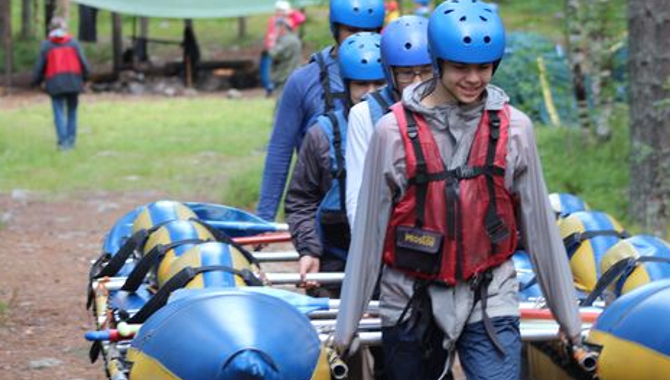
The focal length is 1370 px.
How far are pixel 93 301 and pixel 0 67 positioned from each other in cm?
2435

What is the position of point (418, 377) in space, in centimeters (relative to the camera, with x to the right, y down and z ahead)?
(30, 68, 497)

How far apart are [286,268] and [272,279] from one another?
4775 mm

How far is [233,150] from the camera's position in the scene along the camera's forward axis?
19.2m

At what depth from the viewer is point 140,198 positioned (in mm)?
15319

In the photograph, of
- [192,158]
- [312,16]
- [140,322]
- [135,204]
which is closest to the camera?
[140,322]

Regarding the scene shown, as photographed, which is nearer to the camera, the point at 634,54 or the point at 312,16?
the point at 634,54

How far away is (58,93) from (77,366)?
1125 cm

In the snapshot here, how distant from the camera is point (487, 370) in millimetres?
4821

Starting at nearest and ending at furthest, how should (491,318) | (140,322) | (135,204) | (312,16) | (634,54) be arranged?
(491,318), (140,322), (634,54), (135,204), (312,16)

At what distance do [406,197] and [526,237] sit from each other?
0.49 metres

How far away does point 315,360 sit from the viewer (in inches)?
200

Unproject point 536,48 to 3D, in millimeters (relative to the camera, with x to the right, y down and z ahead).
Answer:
(2504, -1760, 16988)

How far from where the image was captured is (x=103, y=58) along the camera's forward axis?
33243mm

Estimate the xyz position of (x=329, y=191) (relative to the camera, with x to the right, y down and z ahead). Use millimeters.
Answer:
(-23, 7, 6388)

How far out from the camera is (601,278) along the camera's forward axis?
6252mm

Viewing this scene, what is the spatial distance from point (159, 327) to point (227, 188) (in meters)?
10.5

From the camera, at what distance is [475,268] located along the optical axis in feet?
15.9

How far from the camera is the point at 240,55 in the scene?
109ft

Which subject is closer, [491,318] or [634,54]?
[491,318]

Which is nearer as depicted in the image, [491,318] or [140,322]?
[491,318]

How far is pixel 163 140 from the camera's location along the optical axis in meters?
20.3

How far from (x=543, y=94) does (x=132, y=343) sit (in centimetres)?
1646
